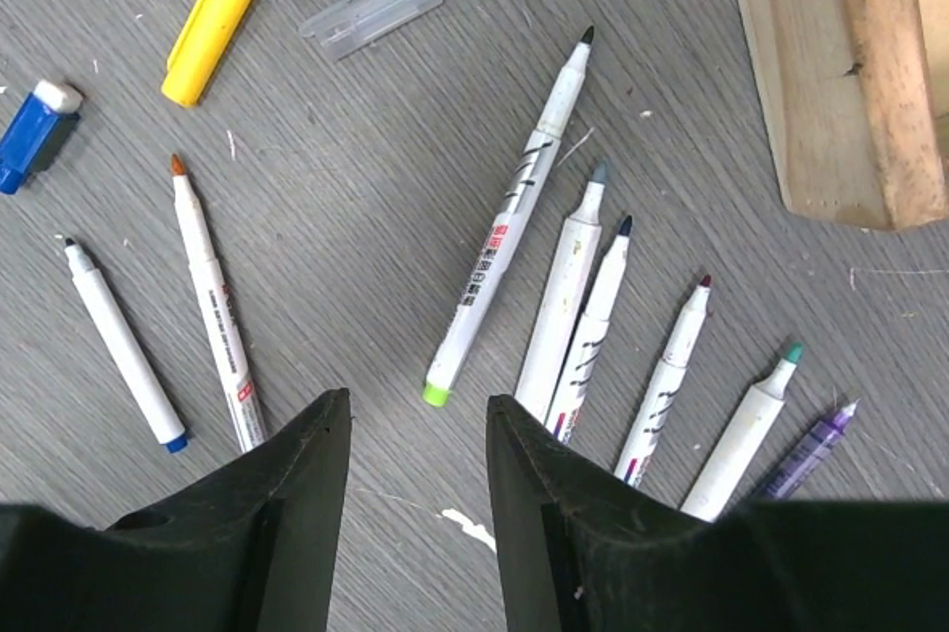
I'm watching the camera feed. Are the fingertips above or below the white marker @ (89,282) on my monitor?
below
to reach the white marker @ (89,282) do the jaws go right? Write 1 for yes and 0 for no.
0
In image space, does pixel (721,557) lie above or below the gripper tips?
below
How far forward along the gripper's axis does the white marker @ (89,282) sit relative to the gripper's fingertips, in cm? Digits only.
6.9
